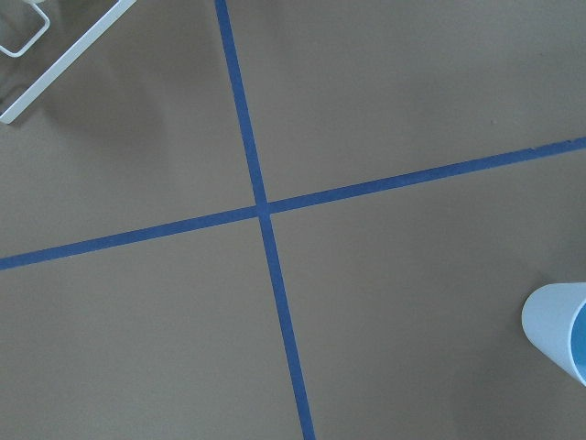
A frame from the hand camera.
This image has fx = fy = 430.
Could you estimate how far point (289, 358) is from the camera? Somewhere near 14.2in.
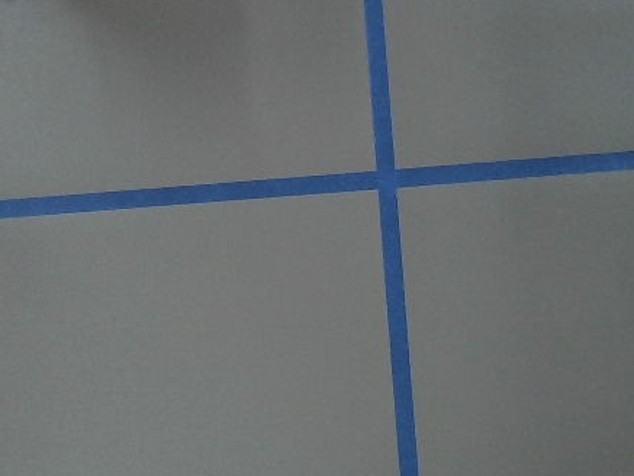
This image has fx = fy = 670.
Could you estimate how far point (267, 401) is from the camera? Somewhere near 14.0in.
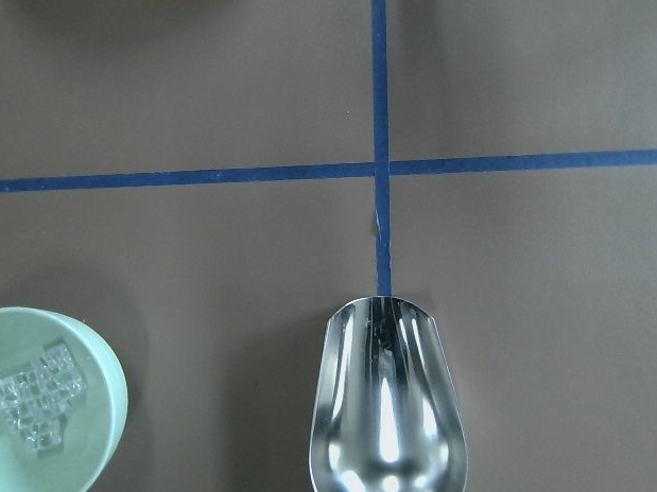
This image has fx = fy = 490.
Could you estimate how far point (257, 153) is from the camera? Somewhere near 14.0in.
